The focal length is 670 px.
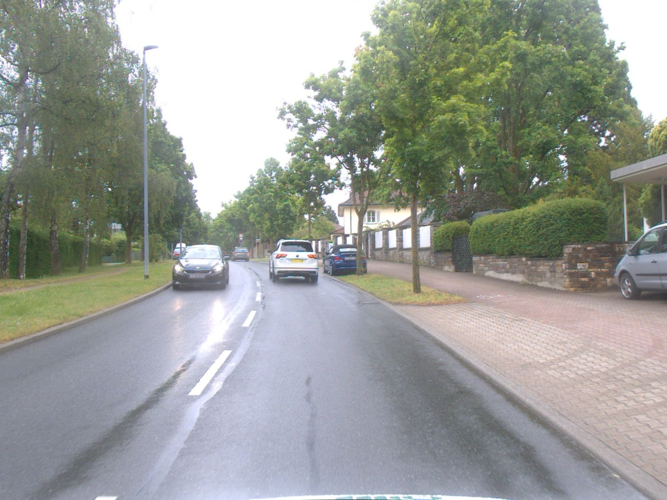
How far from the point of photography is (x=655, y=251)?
1455 cm

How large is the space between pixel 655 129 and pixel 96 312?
55.0 ft

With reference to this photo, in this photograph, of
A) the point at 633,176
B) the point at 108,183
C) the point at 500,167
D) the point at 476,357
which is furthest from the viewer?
the point at 108,183

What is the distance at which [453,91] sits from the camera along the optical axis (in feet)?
62.0

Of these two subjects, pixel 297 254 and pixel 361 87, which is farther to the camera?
pixel 297 254

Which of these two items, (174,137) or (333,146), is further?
(174,137)

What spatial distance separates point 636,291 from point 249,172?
52910 mm

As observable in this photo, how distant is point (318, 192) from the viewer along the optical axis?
1783 inches

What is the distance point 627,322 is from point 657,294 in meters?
5.39

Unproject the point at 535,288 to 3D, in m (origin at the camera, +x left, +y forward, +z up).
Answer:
(-5.75, 18.98, -1.04)

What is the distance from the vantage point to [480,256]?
88.8 ft

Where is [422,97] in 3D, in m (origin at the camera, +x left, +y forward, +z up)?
(-2.39, 17.92, 3.89)

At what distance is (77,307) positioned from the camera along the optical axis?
1482 centimetres

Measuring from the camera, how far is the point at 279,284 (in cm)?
2564

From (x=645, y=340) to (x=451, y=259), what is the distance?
71.2 feet

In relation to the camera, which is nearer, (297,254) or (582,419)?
(582,419)

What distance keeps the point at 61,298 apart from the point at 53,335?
18.9 feet

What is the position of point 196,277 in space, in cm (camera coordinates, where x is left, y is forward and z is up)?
(476, 2355, -92)

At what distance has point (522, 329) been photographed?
11.1 metres

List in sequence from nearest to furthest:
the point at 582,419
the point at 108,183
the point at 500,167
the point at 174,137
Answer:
the point at 582,419 < the point at 500,167 < the point at 108,183 < the point at 174,137

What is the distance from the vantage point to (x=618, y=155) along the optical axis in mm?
44474

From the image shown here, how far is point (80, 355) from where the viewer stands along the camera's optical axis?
9361 mm

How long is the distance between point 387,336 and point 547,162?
2426 centimetres
